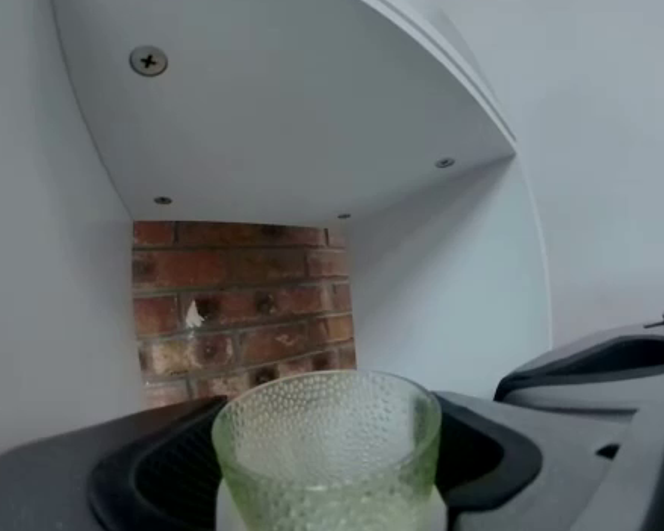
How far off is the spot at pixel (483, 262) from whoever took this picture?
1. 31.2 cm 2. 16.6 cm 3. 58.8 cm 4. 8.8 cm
2
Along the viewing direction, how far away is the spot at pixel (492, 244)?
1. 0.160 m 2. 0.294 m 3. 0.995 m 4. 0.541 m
1
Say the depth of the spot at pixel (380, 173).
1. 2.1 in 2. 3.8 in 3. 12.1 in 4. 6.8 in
4
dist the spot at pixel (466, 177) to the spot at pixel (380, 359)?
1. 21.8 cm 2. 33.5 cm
1
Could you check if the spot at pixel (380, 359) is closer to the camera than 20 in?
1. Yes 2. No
1
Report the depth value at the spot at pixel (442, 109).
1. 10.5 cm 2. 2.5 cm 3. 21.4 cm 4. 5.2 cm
1
